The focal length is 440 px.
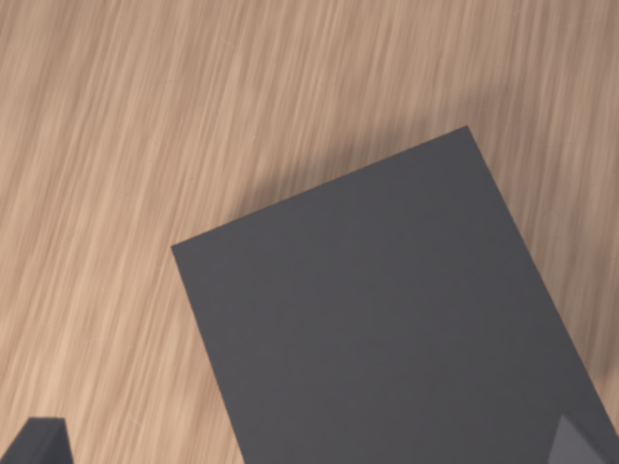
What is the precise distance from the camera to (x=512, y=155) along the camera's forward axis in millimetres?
367

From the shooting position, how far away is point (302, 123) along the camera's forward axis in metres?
0.381

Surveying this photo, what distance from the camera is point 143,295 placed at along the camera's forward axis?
0.372m

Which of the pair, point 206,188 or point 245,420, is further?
point 206,188

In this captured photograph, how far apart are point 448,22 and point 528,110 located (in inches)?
3.96

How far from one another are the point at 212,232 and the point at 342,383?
5.06 inches

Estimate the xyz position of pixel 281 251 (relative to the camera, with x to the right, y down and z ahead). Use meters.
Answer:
(-0.019, 0.013, 0.286)

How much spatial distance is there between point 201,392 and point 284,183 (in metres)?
0.190

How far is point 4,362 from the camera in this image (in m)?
0.372

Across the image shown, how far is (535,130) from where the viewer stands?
0.368 m

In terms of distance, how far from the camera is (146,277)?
14.71 inches

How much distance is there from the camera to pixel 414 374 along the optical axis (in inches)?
10.70

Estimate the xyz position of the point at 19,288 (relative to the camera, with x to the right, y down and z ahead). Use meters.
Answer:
(-0.266, 0.052, 0.380)

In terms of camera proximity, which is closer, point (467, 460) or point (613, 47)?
point (467, 460)

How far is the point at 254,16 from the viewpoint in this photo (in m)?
0.396

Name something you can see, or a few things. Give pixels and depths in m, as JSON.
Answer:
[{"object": "box", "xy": [386, 321], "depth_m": 0.277}]

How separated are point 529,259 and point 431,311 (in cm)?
6.6

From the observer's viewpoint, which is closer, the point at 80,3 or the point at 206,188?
the point at 206,188
